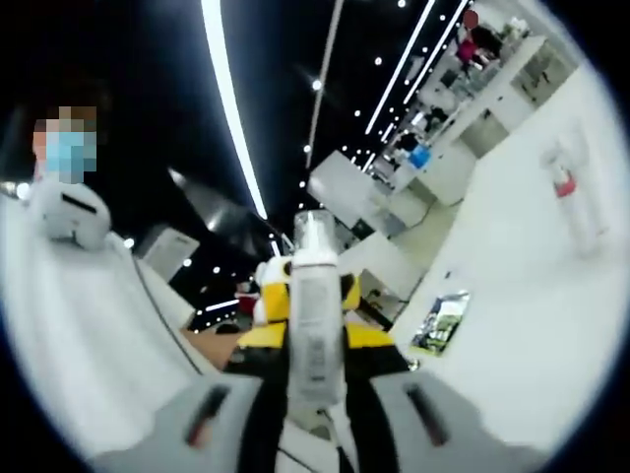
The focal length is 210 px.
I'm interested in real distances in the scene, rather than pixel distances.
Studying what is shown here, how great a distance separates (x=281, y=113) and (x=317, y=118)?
2.676ft

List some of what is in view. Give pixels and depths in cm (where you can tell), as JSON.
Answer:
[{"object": "table", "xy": [532, 326]}, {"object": "red-banded bottle", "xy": [564, 186]}, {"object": "flat printed packet", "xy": [439, 321], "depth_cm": 35.6}, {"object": "white bottle", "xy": [315, 305], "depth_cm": 10.4}]

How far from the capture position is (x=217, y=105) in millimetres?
1825

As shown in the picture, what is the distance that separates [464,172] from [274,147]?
304.5cm

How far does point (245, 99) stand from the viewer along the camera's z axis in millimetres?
2162

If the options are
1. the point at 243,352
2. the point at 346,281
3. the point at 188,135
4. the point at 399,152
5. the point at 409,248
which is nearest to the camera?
the point at 243,352

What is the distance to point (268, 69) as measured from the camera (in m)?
1.963

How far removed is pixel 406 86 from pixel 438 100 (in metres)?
0.949

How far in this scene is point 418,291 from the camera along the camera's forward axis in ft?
1.778

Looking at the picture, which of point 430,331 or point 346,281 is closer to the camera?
point 346,281

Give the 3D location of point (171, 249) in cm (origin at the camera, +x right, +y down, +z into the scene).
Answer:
(-199.3, 21.8, 234.2)

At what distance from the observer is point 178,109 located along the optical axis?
148.9 centimetres

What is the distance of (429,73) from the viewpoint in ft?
10.354

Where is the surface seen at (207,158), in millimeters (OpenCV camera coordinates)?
(-1449, -1011, 2344)

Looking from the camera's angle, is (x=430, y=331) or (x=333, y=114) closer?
(x=430, y=331)

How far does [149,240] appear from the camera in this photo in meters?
2.007

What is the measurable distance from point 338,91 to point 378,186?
2127 mm

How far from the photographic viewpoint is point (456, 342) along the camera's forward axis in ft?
0.882
